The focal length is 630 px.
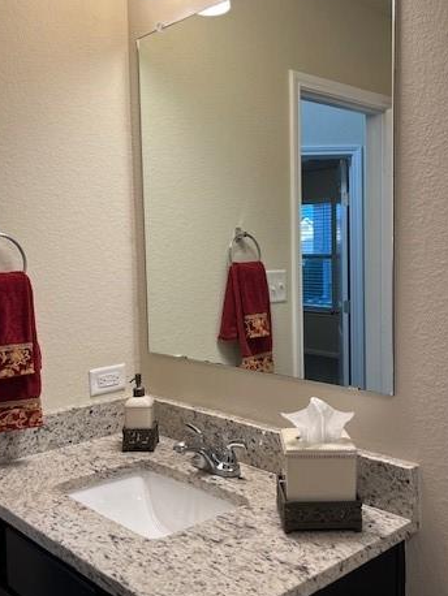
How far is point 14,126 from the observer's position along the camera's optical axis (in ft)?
5.02

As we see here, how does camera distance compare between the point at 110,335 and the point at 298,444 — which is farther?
the point at 110,335

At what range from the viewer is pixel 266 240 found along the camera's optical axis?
1.47 metres

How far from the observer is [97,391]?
172 centimetres

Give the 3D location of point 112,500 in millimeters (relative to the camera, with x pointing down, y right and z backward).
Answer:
(476, -262, -1485)

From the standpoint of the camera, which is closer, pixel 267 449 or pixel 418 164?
pixel 418 164

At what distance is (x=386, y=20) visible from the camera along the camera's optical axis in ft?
3.82

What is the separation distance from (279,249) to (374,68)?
0.43 meters

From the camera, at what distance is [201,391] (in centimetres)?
165

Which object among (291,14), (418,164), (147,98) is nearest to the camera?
(418,164)

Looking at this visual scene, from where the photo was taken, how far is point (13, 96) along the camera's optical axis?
152 centimetres

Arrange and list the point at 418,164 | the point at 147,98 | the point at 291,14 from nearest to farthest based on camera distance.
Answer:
the point at 418,164 → the point at 291,14 → the point at 147,98

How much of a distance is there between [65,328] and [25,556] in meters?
0.59

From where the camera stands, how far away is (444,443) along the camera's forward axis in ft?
3.76

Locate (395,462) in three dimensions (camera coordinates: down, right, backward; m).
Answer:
(0.31, 0.32, -1.20)

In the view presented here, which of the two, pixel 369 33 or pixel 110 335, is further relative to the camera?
pixel 110 335

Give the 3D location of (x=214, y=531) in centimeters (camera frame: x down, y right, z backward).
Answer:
(43, -2, -116)

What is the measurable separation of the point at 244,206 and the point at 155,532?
79 centimetres

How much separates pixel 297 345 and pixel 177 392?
1.50 ft

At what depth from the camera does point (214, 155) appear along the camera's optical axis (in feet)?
5.23

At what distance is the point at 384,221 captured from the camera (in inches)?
47.3

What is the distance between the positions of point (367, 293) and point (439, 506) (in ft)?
1.36

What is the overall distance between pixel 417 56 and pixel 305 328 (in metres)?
0.58
